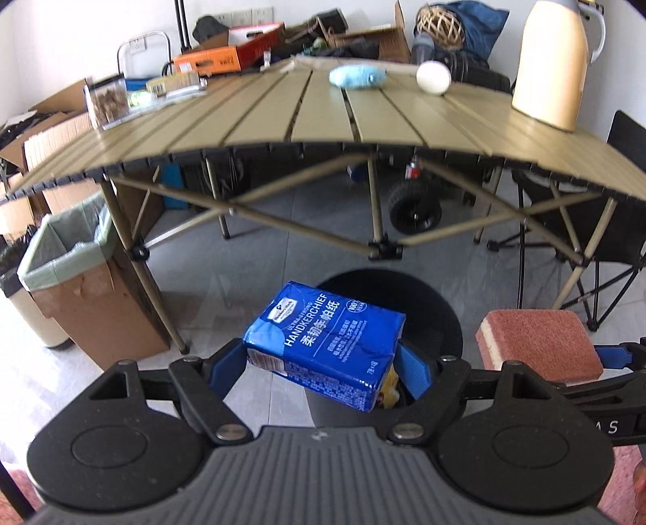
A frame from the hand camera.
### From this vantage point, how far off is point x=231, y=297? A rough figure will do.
Roughly 30 inches

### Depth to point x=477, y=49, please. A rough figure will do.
Roughly 31 inches

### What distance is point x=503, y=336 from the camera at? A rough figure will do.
Roughly 7 inches

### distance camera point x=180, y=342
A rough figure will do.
Roughly 24 inches

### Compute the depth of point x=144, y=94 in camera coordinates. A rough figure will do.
Roughly 19 inches

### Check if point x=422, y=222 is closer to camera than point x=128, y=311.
No

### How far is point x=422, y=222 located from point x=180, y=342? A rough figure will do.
Roughly 30 inches

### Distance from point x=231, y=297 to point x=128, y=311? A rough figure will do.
Roughly 11 inches

